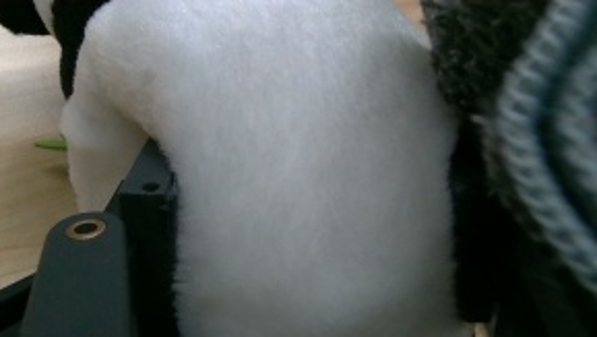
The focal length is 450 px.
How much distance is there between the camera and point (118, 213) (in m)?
0.075

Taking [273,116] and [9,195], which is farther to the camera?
[9,195]

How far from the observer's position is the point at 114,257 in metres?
0.063

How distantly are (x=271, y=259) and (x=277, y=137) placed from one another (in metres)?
0.020

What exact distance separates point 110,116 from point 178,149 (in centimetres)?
2.4

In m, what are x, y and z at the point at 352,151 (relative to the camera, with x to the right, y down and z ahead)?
(0.009, -0.003, 0.077)

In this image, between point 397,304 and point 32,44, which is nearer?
point 397,304

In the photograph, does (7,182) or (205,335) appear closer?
(205,335)

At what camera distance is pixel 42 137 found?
0.207 m

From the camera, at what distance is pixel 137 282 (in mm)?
75

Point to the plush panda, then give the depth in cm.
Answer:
(277, 168), 7.6 cm

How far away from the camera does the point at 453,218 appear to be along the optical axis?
8.0cm

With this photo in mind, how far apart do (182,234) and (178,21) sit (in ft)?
0.126

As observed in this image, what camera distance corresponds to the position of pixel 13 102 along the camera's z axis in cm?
21.2

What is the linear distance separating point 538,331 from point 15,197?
194 mm

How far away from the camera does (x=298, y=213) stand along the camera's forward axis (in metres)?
0.075

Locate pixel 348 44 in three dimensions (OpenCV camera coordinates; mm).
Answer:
(9, -22, 81)

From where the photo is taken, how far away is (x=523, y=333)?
0.073 m
